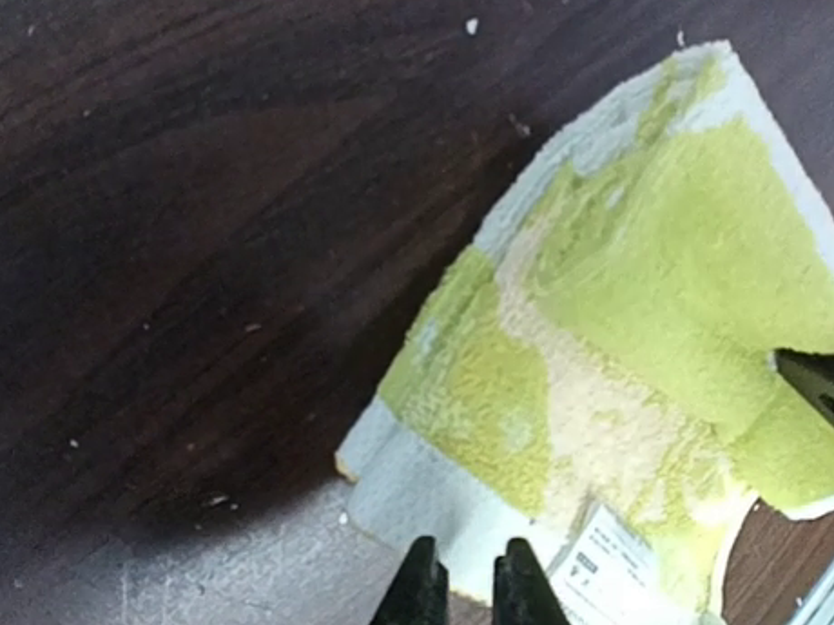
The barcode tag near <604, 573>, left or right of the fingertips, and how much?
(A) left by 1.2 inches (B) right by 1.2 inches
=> B
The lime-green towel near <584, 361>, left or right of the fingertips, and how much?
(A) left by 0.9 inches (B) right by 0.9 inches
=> B
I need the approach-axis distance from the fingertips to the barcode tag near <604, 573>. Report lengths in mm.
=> 20 millimetres.
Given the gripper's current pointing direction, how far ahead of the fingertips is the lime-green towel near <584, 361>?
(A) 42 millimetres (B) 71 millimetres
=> A
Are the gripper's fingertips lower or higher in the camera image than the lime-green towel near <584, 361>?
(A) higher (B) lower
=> B
